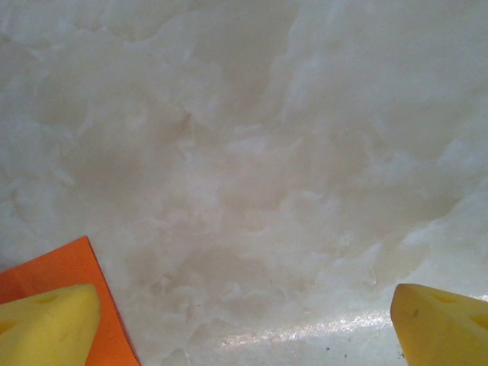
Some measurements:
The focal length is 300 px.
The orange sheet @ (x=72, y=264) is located 14 cm from the end effector's fingertips.
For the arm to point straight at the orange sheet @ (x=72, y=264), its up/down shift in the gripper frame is 5 cm down.
